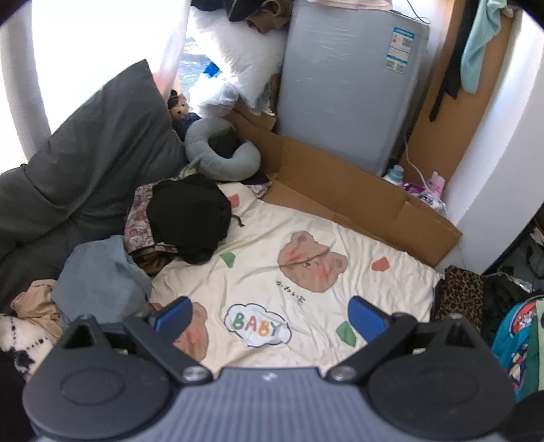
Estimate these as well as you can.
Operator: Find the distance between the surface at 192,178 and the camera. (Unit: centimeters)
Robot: roughly 73.0cm
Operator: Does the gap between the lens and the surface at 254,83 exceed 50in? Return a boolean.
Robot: false
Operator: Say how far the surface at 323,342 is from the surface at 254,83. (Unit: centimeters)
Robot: roughly 81.5cm
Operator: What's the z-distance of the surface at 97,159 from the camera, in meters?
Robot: roughly 0.550m
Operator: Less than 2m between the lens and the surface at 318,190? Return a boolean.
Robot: true
